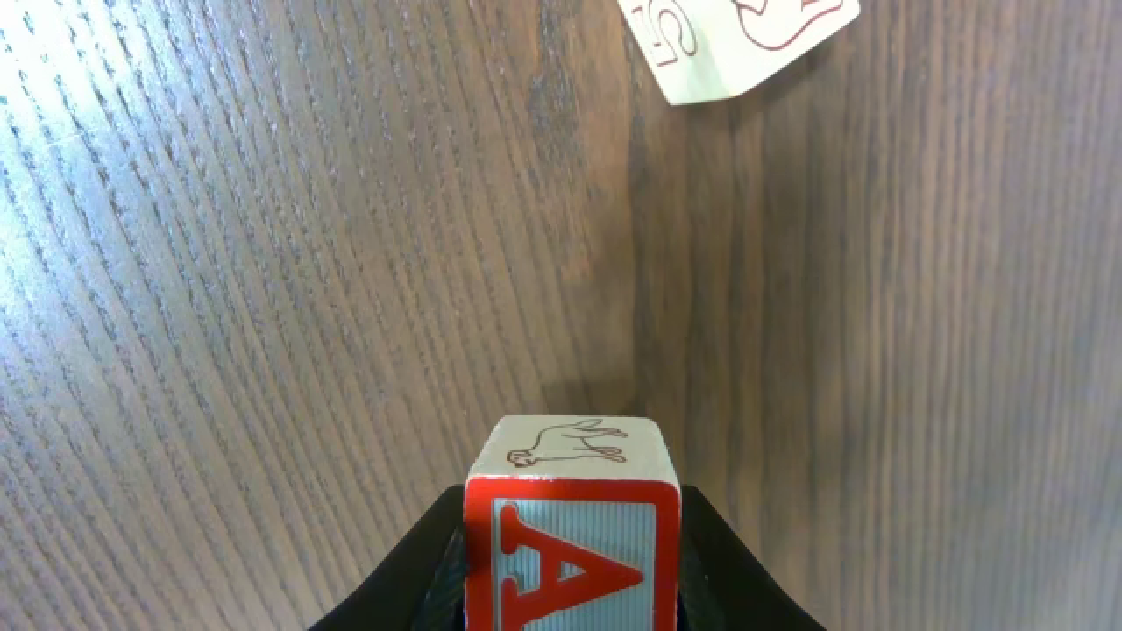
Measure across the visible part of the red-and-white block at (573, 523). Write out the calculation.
Actual size: about 2.9 cm
Endpoints: (465, 523), (679, 523)
Size in the image = 679 - 465 = 214 px
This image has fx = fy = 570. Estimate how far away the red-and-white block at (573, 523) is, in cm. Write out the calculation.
Distance from the camera = focal length * actual size / size in the image = 570 * 2.9 / 214 = 7.7 cm
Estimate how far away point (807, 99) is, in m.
0.14
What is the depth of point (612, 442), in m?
0.09
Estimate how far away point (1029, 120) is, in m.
0.16
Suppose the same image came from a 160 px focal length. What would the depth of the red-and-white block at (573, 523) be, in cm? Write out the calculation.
Distance from the camera = focal length * actual size / size in the image = 160 * 2.9 / 214 = 2.2 cm
